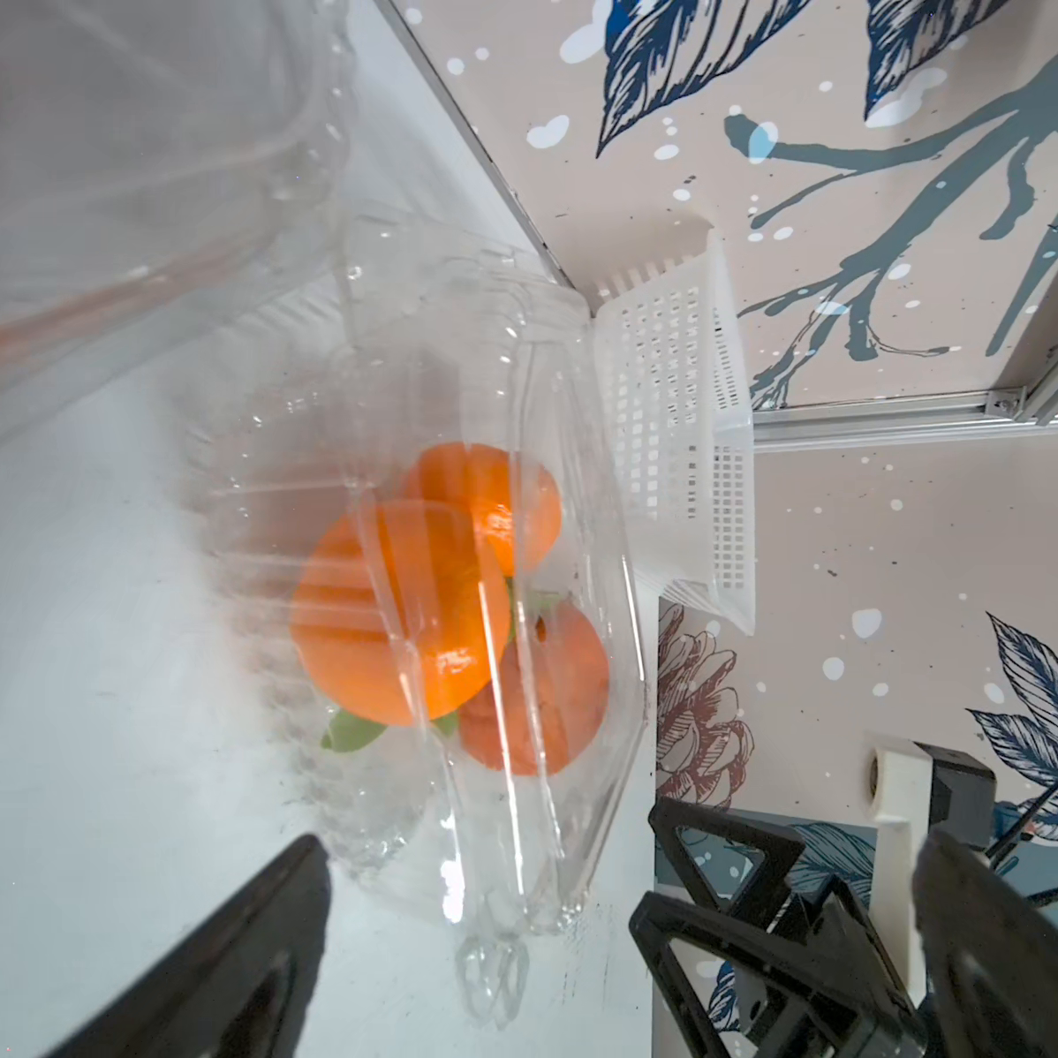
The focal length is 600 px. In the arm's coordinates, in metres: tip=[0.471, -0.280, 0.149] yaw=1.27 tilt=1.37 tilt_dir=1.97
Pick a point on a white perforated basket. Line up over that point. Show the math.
White perforated basket: pixel (671, 358)
Going straight down, the gripper lands at: (39, 806)
Gap right in the picture: about 0.291 m
Gap up in the picture: about 0.225 m
Picture right, in the arm's axes = (cos(yaw), sin(yaw)) = (cos(1.27), sin(1.27)) = (0.296, 0.955)
Picture up, in the arm's axes = (-sin(yaw), cos(yaw)) = (-0.955, 0.296)
Move = gap right * picture right + gap up * picture up = 0.291 * (0.296, 0.955) + 0.225 * (-0.955, 0.296) = (-0.129, 0.345) m
Goal = tip + move = (0.471, -0.280) + (-0.129, 0.345) = (0.342, 0.065) m
Length of the move = sqrt((-0.129)^2 + 0.345^2) = 0.368 m
Lined up before the move (within 0.02 m)? 0.368 >= 0.02, so no
